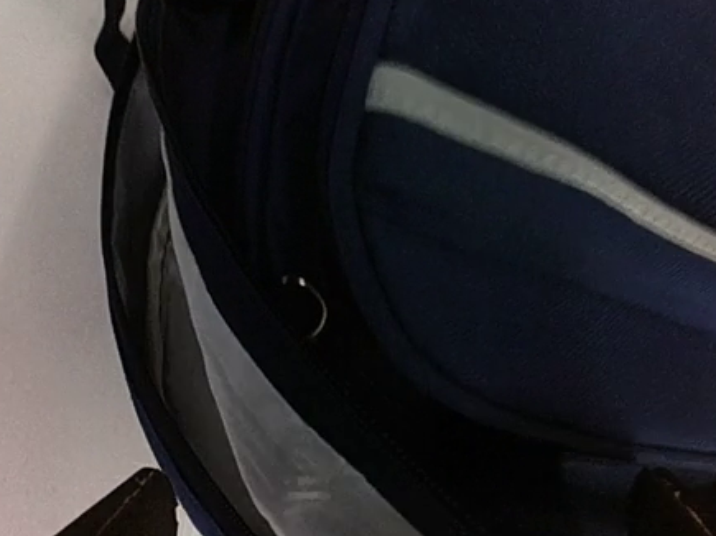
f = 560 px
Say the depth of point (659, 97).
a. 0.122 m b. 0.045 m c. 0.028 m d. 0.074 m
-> a
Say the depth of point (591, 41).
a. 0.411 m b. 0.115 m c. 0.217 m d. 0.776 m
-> b
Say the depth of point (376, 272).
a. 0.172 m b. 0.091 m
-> b
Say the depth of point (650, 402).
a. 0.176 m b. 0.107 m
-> b
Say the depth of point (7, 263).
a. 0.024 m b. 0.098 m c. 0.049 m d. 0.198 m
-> d
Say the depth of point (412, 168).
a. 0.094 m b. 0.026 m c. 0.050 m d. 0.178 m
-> a
